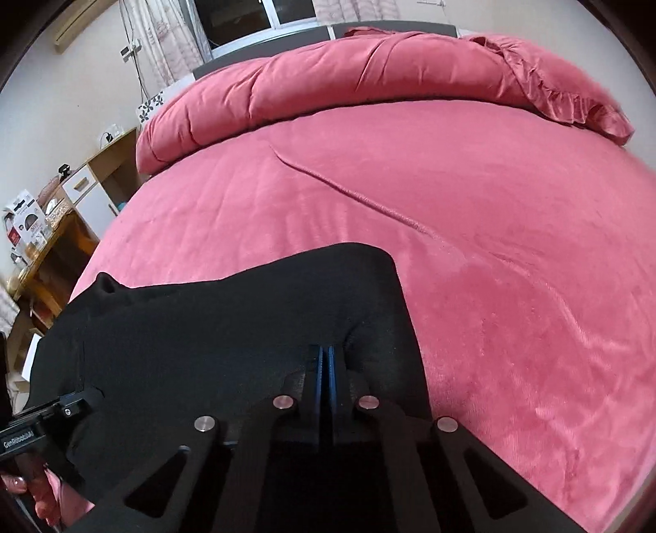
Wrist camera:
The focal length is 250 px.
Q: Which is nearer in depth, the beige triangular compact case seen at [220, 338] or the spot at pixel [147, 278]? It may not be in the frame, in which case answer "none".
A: none
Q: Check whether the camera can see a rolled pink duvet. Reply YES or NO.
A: YES
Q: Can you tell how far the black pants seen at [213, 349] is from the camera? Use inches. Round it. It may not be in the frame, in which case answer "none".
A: 5 inches
